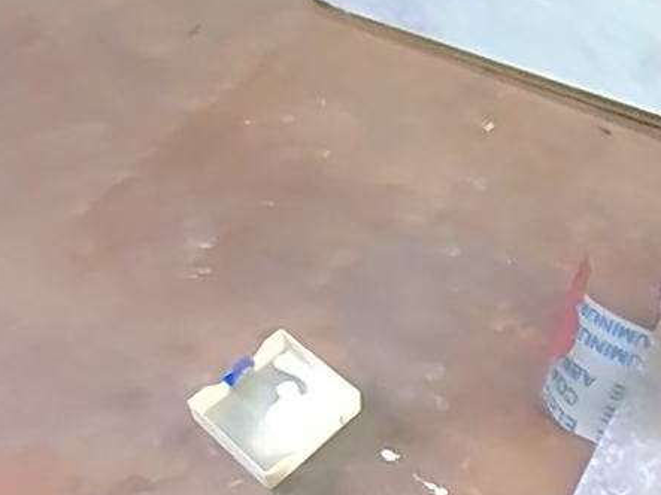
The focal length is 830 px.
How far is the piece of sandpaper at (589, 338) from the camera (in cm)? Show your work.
Endpoints: (585, 257), (596, 442)
Actual span ≈ 11.5 cm
Apparent span = sqrt((596 - 585)^2 + (442 - 257)^2) = 185 px
Distance = focal length * actual span / apparent span = 830 * 11.5 / 185 = 51.6 cm
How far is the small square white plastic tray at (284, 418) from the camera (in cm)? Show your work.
Endpoints: (223, 449), (322, 360)
Actual span ≈ 7.8 cm
Apparent span = sqrt((322 - 223)^2 + (449 - 360)^2) = 133 px
Distance = focal length * actual span / apparent span = 830 * 7.8 / 133 = 48.7 cm
